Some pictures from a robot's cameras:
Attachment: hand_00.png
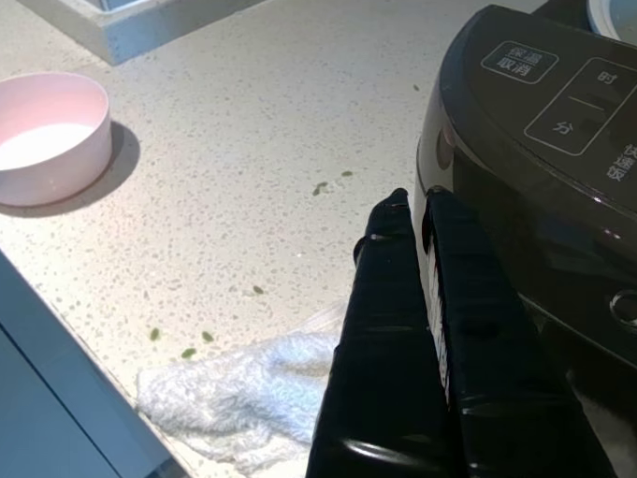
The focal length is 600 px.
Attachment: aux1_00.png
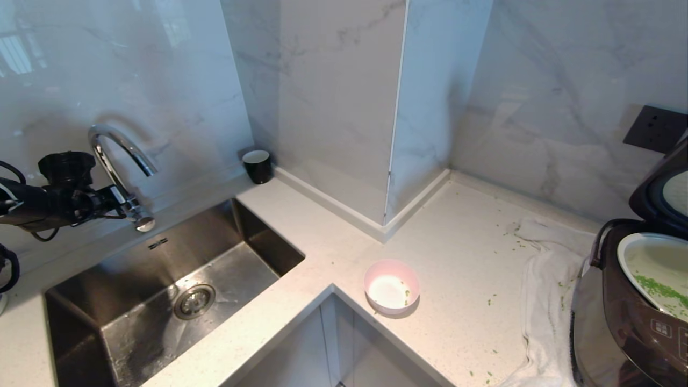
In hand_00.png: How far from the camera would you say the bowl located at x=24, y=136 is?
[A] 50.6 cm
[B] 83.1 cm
A
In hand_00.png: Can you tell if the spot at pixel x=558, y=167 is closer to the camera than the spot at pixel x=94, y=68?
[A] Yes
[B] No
A
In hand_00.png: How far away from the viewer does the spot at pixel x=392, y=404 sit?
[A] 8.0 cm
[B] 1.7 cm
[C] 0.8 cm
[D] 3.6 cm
A
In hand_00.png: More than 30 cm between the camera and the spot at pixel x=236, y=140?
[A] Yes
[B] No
A
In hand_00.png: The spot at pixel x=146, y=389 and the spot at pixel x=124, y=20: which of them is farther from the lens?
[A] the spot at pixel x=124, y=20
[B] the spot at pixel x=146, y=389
A
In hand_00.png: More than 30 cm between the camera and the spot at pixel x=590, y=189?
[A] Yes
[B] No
B
